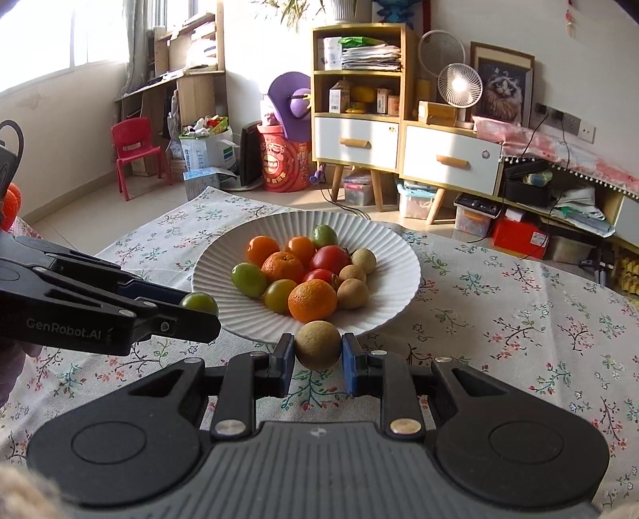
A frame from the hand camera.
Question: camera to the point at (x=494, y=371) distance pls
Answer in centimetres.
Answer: 20.4 cm

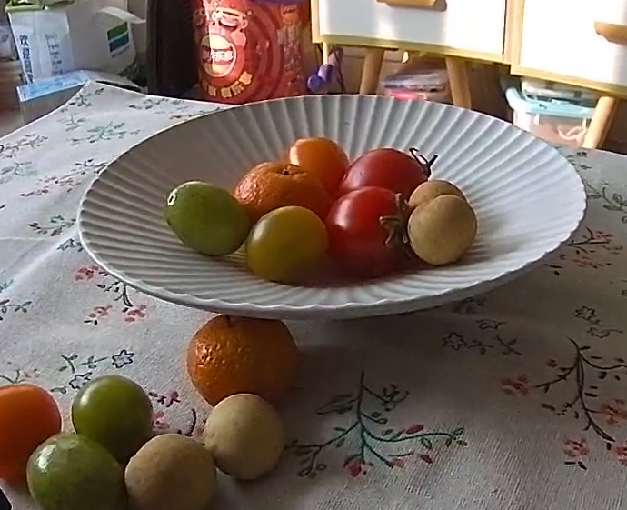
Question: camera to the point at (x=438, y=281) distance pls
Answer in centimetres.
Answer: 23.2 cm

